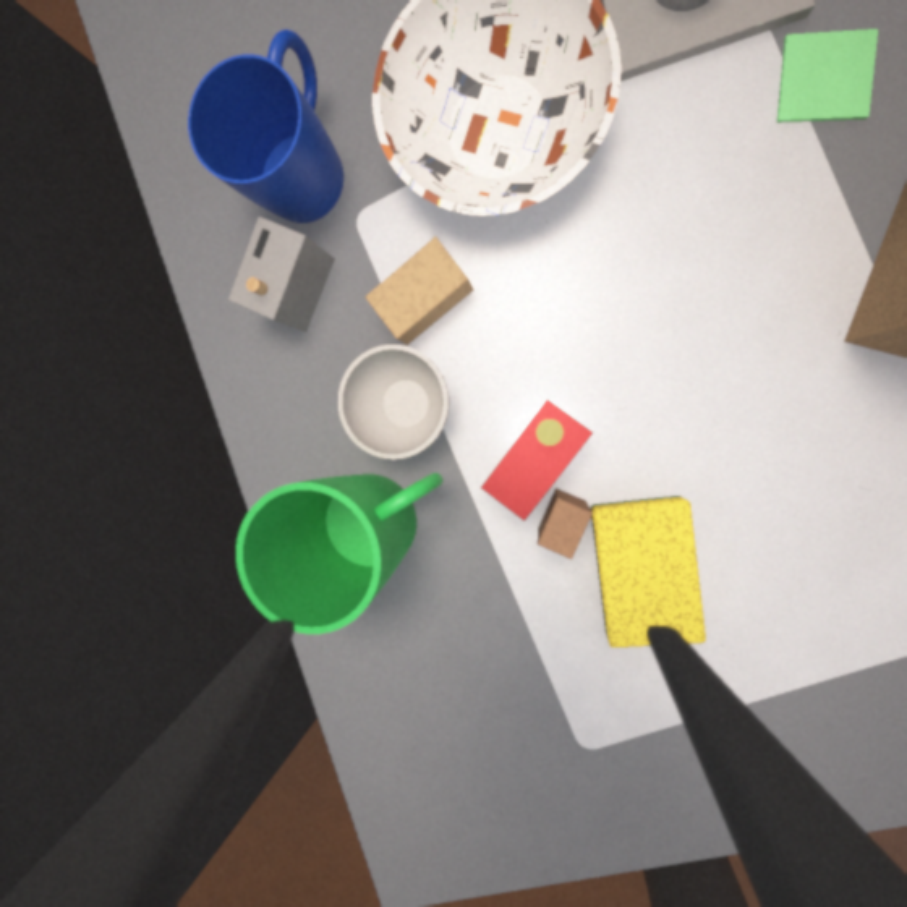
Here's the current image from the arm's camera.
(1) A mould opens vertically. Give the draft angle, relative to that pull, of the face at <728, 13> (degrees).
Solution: 90 degrees.
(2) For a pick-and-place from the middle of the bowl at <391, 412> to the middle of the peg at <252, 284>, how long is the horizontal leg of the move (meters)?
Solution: 0.12 meters.
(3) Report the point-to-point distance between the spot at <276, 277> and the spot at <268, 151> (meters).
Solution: 0.12 meters.
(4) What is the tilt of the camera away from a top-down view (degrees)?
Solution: 10 degrees.
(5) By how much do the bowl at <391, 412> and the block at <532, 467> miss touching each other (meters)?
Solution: 0.05 meters.
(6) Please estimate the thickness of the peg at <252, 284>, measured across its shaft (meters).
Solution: 0.01 meters.
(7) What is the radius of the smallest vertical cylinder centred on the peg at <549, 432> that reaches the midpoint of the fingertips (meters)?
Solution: 0.04 meters.
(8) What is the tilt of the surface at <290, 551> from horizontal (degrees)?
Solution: 87 degrees.
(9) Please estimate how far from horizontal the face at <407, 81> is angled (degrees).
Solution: 51 degrees.
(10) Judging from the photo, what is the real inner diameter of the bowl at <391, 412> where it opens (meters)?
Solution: 0.07 meters.
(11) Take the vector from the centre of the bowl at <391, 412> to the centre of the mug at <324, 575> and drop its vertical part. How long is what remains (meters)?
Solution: 0.10 meters.
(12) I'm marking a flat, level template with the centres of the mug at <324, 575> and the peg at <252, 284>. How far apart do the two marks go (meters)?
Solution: 0.18 meters.
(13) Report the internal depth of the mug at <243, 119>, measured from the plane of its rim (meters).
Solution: 0.08 meters.
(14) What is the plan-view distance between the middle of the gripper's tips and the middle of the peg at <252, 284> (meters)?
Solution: 0.23 meters.
